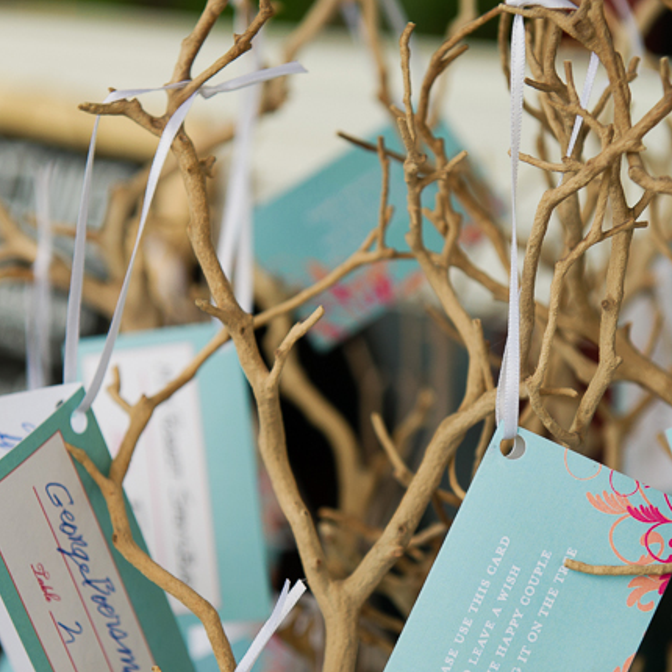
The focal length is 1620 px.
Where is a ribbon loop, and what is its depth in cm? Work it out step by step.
Location: (141, 219)
Edges: (72, 422), (203, 85)
Apparent size = sqrt((203 - 72)^2 + (422 - 85)^2) = 362 px
Actual size ≈ 9.1 cm
Depth = focal length * actual size / apparent size = 1620 * 9.1 / 362 = 40.7 cm
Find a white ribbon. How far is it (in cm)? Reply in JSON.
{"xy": [518, 91], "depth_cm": 36.3}
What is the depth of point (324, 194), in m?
0.575
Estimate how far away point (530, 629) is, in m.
0.371
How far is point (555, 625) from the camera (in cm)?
37.1
